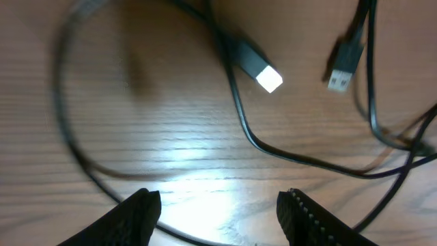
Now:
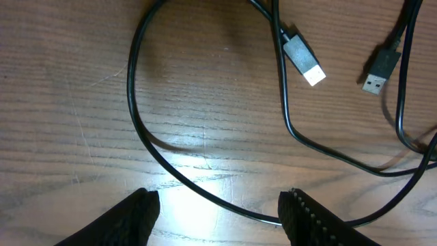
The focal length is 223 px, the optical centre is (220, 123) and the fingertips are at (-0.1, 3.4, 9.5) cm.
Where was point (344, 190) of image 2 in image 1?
[327, 198]
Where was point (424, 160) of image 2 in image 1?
[410, 157]
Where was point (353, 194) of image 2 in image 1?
[338, 201]
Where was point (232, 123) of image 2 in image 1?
[186, 141]
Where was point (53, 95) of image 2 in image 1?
out of view
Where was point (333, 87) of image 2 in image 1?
[295, 90]
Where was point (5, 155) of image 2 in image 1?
out of view
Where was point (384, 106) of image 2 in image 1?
[358, 103]
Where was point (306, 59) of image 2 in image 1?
[255, 62]
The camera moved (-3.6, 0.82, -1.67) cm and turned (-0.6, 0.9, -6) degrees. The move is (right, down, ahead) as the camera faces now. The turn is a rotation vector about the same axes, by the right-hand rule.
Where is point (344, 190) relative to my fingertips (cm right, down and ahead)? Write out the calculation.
In image 1: (327, 198)
Lens distortion: small
Without the rotation = (327, 198) rotated by (0.6, -0.9, 6) degrees = (314, 205)
Parallax in x = 314 - 344 = -30 px
Pixels from centre = 314 - 220 = 94 px
Depth = (focal length · move right - pixels from centre · move ahead) / parallax = (223 · (-3.6) - 94 · (-1.67)) / (-30) = (-802.8 - (-156.98)) / (-30) = -645.82 / (-30) = 21.5 cm
Right of the camera ≈ 12.1 cm
Down from the camera ≈ 6.6 cm
Offset = (right, down, depth) - fingertips = (12.1, 6.6, 21.5) - (-0.1, 3.4, 9.5) = (12.2, 3.2, 12.0) cm
Between the fingers? no
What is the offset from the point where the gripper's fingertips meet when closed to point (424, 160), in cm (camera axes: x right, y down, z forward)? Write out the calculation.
In image 1: (410, 157)
Lens distortion: small
Without the rotation = (410, 157) rotated by (0.6, -0.9, 6) degrees = (399, 173)
Parallax in x = 399 - 424 = -25 px
Pixels from centre = 399 - 220 = 179 px
Depth = (focal length · move right - pixels from centre · move ahead) / parallax = (223 · (-3.6) - 179 · (-1.67)) / (-25) = (-802.8 - (-298.93)) / (-25) = -503.87 / (-25) = 20.2 cm
Right of the camera ≈ 18.8 cm
Down from the camera ≈ 3.4 cm
Offset = (right, down, depth) - fingertips = (18.8, 3.4, 20.2) - (-0.1, 3.4, 9.5) = (18.9, 0.0, 10.7) cm
Between the fingers? no
